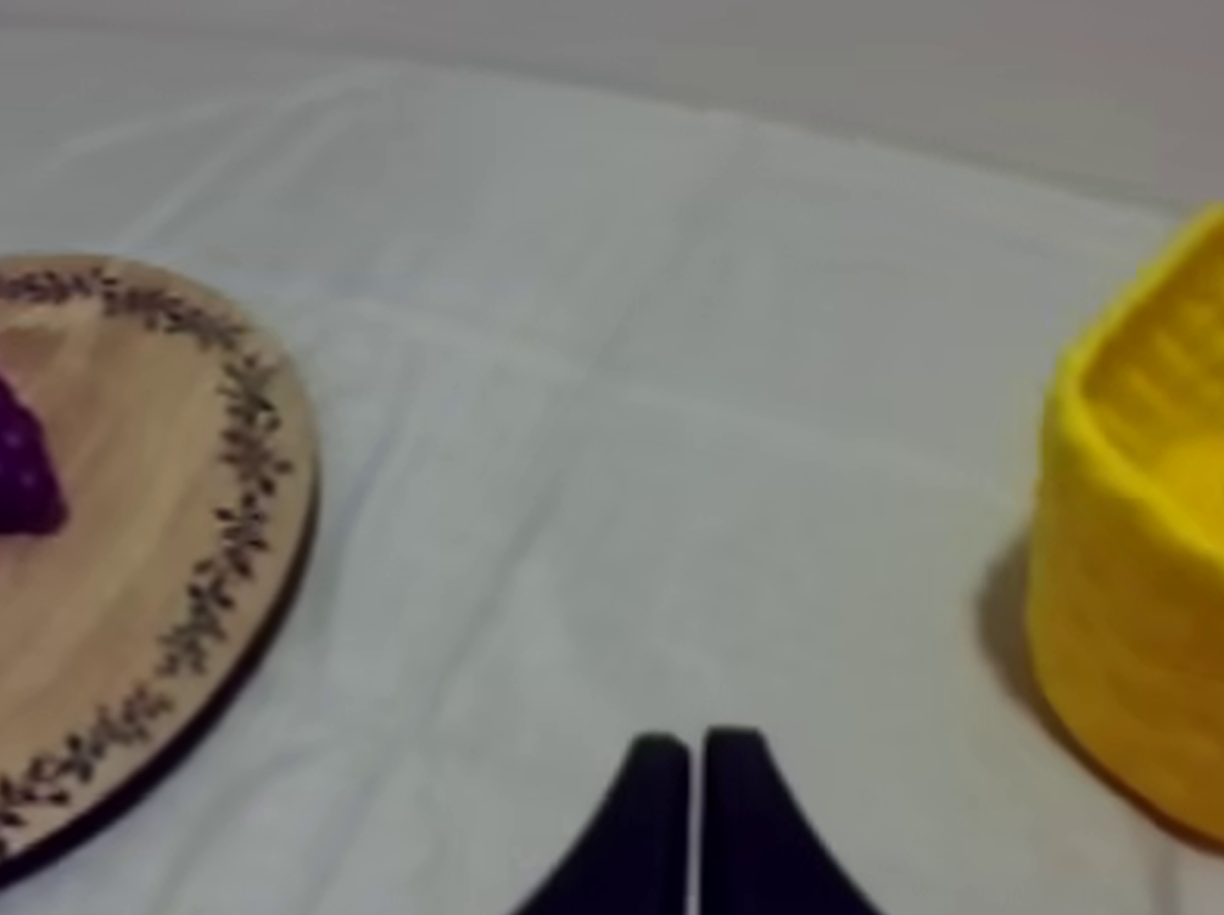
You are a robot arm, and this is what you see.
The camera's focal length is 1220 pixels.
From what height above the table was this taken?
11.0 in.
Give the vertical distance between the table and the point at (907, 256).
0.0 in.
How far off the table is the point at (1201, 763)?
1.3 in.
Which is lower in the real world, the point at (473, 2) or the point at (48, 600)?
The point at (48, 600).
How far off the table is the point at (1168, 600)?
3.1 in.
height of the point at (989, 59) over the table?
2.1 in.
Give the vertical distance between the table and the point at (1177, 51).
3.3 in.
